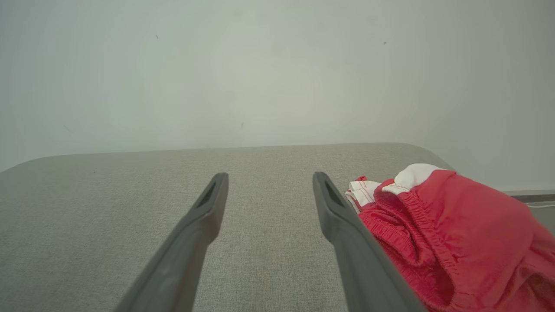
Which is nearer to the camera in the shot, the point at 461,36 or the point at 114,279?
the point at 114,279

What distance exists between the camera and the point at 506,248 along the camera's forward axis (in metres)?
0.149

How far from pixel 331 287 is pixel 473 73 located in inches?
19.76

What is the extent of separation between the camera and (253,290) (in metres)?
0.183

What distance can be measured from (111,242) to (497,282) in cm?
33.7

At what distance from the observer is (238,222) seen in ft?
0.783

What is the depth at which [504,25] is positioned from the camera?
1.232 ft

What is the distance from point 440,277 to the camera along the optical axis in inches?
6.58

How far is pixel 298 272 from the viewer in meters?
0.194

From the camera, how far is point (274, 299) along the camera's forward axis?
178mm

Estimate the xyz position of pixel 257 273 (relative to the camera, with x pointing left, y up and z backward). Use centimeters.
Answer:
(1.7, -10.8, -19.3)

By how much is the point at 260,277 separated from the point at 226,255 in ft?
0.128

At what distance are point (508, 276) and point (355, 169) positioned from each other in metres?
0.200

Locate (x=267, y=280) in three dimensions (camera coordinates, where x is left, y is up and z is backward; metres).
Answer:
(0.007, -0.112, -0.189)

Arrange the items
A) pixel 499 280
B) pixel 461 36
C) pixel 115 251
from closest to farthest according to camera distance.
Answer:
pixel 499 280 < pixel 115 251 < pixel 461 36

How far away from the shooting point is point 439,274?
6.65 inches

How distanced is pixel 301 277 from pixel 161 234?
149mm

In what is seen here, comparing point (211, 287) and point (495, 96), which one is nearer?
point (211, 287)

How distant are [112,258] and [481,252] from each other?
321 mm

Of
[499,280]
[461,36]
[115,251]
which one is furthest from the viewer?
[461,36]

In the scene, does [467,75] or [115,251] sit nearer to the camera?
[115,251]

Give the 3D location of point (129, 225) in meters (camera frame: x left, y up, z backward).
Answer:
(0.161, -0.078, -0.231)

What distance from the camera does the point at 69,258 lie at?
201 mm
